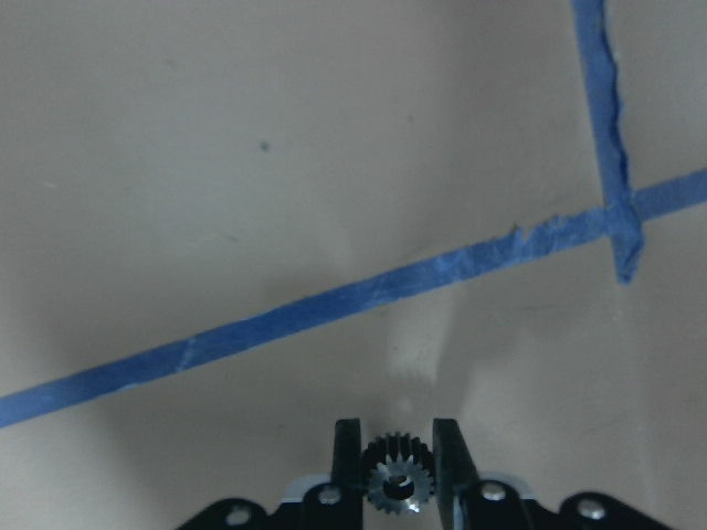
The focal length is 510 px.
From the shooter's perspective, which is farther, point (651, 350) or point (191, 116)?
point (651, 350)

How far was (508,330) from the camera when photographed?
16.9cm

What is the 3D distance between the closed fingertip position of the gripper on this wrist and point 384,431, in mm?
19

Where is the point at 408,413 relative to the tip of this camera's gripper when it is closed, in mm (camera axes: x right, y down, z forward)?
(5, -7, 17)

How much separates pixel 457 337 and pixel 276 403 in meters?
0.07

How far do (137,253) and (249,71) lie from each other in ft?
0.21

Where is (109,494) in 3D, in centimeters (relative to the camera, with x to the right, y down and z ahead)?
(-8.8, 8.1, 18.3)

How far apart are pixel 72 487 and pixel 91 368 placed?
4.9cm

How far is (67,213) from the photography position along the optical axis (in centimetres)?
15.3

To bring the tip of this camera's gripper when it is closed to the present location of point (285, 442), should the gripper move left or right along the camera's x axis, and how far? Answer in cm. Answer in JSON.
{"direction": "left", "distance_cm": 3.7}

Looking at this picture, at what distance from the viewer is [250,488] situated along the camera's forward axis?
184 millimetres

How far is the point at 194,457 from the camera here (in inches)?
7.07

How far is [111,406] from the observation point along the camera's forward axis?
0.17m

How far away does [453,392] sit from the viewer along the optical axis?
175 millimetres

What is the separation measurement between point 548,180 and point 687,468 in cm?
12.4

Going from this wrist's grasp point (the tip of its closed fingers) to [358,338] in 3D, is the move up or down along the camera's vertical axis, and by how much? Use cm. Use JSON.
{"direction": "up", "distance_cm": 3.4}

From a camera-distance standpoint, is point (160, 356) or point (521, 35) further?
point (160, 356)

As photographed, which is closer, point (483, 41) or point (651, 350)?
point (483, 41)

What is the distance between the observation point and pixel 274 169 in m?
0.15

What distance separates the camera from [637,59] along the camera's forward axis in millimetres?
146

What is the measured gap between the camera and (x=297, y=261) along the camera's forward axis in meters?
0.16

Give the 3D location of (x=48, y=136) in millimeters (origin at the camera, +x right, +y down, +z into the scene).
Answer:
(-88, -37, 146)

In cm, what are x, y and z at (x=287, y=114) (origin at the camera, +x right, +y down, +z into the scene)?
(-2.0, -4.4, 14.7)

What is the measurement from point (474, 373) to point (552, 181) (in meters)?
0.07

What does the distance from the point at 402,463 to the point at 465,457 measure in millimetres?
21
